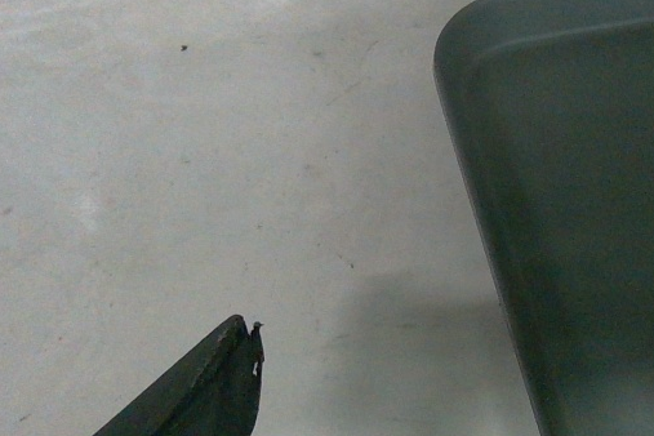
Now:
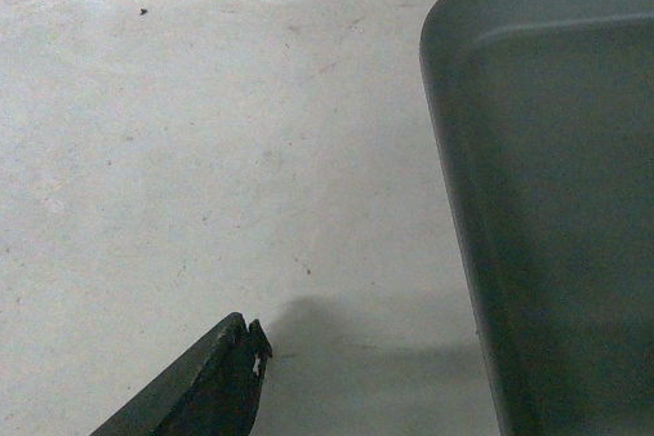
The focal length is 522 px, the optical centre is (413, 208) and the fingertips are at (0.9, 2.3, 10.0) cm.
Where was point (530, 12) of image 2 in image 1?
[530, 26]
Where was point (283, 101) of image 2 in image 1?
[315, 120]
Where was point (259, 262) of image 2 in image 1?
[309, 260]
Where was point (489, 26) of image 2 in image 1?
[494, 41]
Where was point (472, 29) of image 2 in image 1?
[479, 45]
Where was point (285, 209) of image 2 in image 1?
[327, 214]
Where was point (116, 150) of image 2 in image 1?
[176, 172]
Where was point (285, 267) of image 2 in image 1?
[331, 263]
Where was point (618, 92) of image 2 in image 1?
[612, 94]
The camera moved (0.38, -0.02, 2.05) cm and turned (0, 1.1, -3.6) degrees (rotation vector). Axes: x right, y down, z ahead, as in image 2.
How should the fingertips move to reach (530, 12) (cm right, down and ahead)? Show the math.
In image 1: (530, 26)
Lens distortion: small
Corrected for the turn = (530, 26) rotated by (0, -1.1, 3.6) degrees = (531, 34)
Disparity in y = 34 − 12 = 22 px
Pixels from centre = 34 − 208 = -174 px
Depth = (focal length × move down − pixels from centre × move ahead) ÷ disparity = (522 × (-0.02) − (-174) × 2.05) ÷ 22 = (-10.44 − (-356.7)) ÷ 22 = 346.26 ÷ 22 = 15.7 cm
Right of the camera = (x − centre x) × depth ÷ focal length = (530 − 413) × 15.7 ÷ 522 = 3.5 cm
Down from the camera = (y − centre y) × depth ÷ focal length = (12 − 208) × 15.7 ÷ 522 = -5.9 cm
Offset = (right, down, depth) − fingertips = (3.5, -5.9, 15.7) − (0.9, 2.3, 10.0) = (2.6, -8.2, 5.7) cm
Between the fingers? no
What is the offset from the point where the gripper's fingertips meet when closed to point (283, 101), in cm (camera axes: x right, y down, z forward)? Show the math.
In image 1: (315, 120)
Lens distortion: small
Corrected for the turn = (315, 120) rotated by (0, -1.1, 3.6) degrees = (310, 113)
Disparity in x = 310 − 283 = 27 px
Pixels from centre = 310 − 413 = -103 px
Depth = (focal length × move right − pixels from centre × move ahead) ÷ disparity = (522 × 0.38 − (-103) × 2.05) ÷ 27 = (198.36 − (-211.15)) ÷ 27 = 409.51 ÷ 27 = 15.2 cm
Right of the camera = (x − centre x) × depth ÷ focal length = (283 − 413) × 15.2 ÷ 522 = -3.8 cm
Down from the camera = (y − centre y) × depth ÷ focal length = (101 − 208) × 15.2 ÷ 522 = -3.1 cm
Offset = (right, down, depth) − fingertips = (-3.8, -3.1, 15.2) − (0.9, 2.3, 10.0) = (-4.7, -5.4, 5.2) cm
Between the fingers? no
